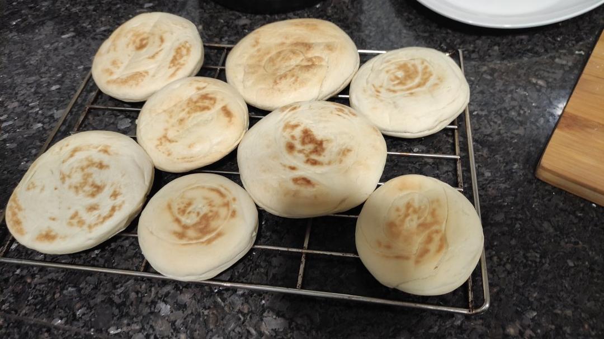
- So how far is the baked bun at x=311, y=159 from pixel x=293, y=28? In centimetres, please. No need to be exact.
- ~15cm
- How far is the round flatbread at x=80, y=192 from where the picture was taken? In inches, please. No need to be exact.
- Approximately 15in.
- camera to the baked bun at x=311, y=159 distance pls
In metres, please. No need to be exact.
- Estimated at 0.38m.
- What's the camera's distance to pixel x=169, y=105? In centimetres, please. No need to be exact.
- I'd say 42cm.
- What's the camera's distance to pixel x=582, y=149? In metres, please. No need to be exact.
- Approximately 0.38m.
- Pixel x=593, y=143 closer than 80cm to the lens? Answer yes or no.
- Yes
